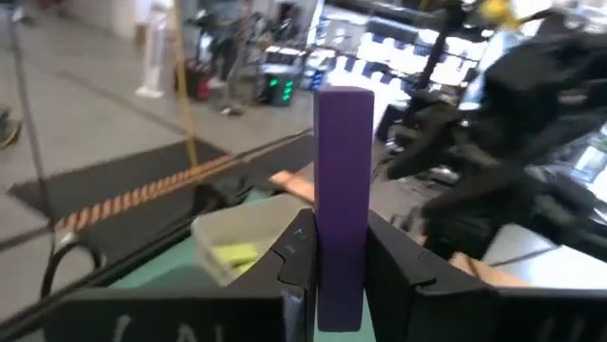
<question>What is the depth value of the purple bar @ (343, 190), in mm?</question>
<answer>About 87 millimeters.</answer>
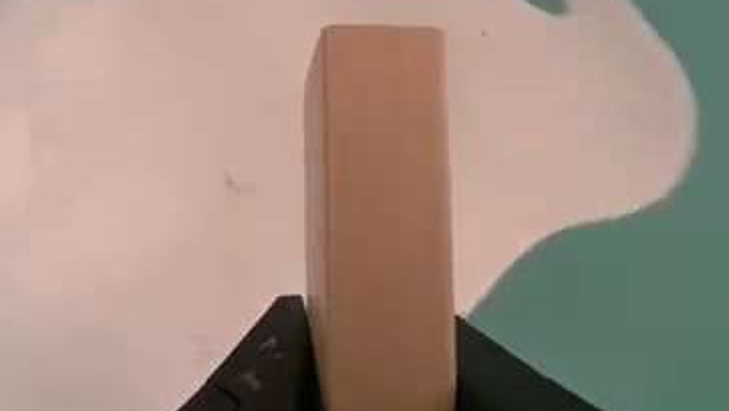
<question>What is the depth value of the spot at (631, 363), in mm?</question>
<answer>About 286 millimeters.</answer>
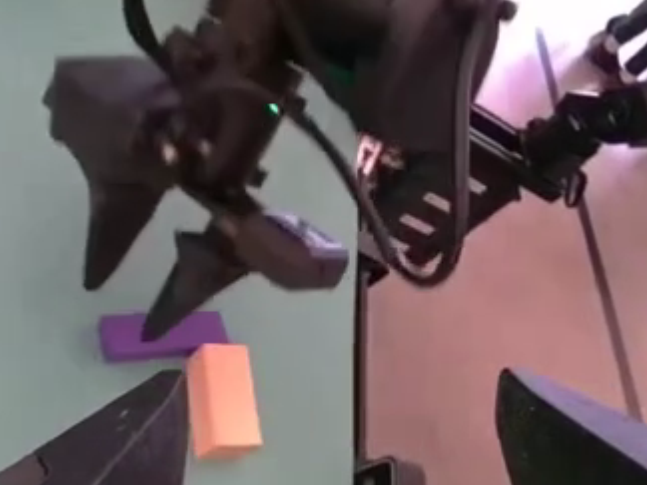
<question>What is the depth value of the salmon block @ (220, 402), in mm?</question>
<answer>About 352 millimeters.</answer>
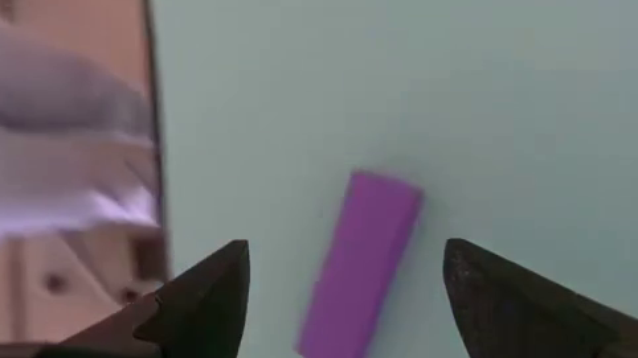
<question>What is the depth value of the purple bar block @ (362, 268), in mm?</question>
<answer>About 162 millimeters.</answer>
